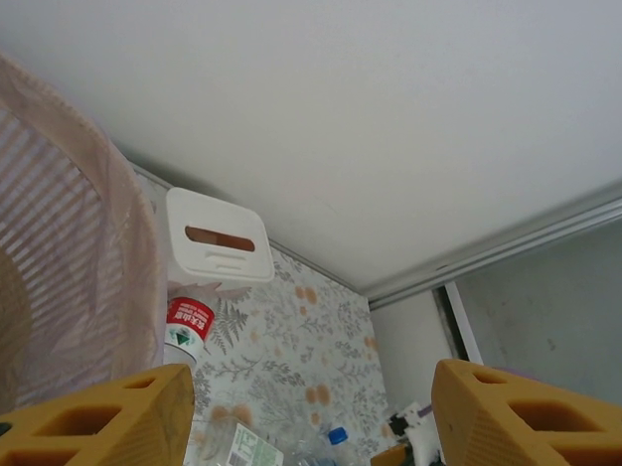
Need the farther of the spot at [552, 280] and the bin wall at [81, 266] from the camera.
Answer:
spot at [552, 280]
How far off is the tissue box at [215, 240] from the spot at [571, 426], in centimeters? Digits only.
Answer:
50.4
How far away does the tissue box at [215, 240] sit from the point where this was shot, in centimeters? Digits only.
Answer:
53.8
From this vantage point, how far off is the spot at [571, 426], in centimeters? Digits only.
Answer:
6.7
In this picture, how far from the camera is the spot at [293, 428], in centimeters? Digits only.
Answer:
62.3
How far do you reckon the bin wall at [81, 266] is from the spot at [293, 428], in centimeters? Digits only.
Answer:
53.2
